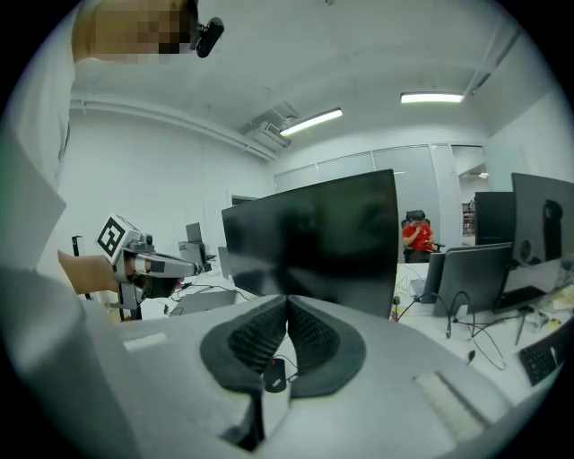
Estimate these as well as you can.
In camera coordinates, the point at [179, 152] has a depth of six feet.
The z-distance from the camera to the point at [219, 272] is three feet.
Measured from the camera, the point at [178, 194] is six feet away.
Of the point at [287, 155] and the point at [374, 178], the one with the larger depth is the point at [287, 155].
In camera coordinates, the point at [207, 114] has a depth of six feet.
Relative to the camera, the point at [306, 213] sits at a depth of one foot.
